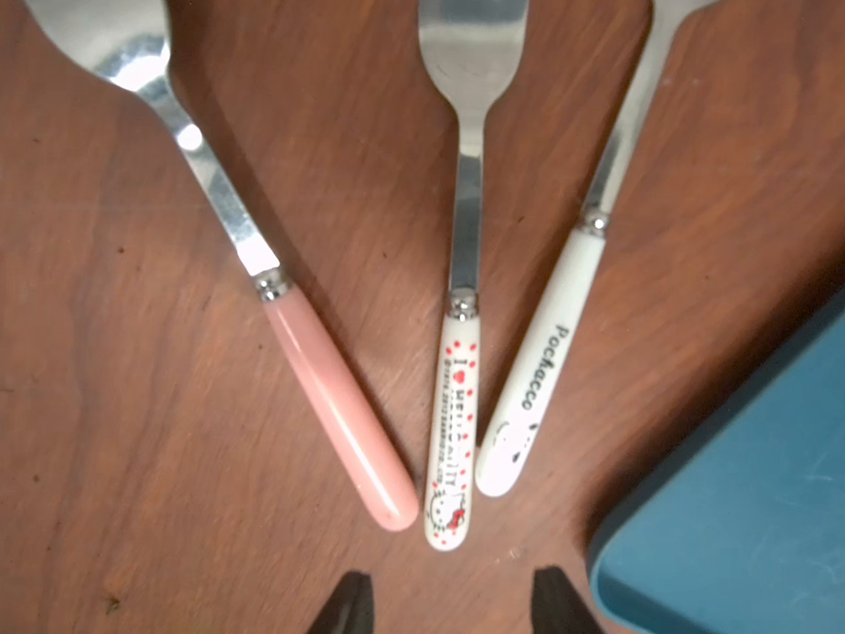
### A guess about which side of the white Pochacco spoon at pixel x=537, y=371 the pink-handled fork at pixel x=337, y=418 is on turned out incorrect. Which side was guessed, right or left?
right

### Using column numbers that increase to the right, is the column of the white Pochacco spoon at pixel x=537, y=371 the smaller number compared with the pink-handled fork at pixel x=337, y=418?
no

